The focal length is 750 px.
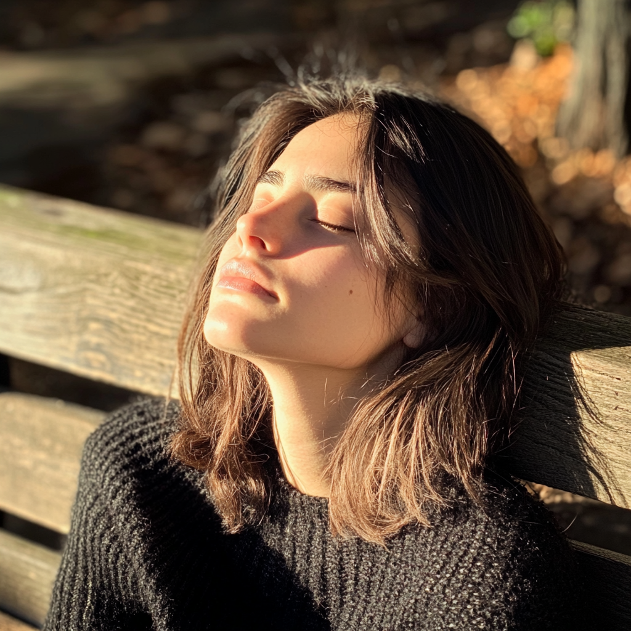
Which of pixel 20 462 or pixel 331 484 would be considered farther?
pixel 20 462

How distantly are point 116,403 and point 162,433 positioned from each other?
2.06 metres

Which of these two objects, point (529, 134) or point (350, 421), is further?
point (529, 134)

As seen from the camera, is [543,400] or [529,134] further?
[529,134]

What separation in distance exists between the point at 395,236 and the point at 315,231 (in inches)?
5.6

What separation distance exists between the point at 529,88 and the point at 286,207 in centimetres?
441

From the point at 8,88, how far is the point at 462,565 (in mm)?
6659

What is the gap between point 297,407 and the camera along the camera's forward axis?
4.70 ft

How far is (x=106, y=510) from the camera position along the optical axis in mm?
1562

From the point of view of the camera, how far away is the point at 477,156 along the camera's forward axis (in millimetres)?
1388

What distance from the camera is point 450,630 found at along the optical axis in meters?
1.25

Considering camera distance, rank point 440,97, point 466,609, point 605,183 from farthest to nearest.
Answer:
point 605,183 > point 440,97 > point 466,609

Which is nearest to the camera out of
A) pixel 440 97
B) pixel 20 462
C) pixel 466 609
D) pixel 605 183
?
pixel 466 609

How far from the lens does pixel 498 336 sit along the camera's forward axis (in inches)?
53.6

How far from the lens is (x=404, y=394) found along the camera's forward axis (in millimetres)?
1357

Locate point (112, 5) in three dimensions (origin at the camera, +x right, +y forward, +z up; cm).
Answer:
(-259, 955, 395)

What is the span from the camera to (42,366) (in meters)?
3.84

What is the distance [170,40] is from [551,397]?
7.79m

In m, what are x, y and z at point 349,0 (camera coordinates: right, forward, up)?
(0.43, 9.52, 4.00)

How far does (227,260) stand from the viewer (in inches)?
54.2

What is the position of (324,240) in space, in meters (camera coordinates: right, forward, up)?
(0.02, 1.32, 0.13)

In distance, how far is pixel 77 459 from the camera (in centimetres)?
191

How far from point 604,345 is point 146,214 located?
3932 millimetres
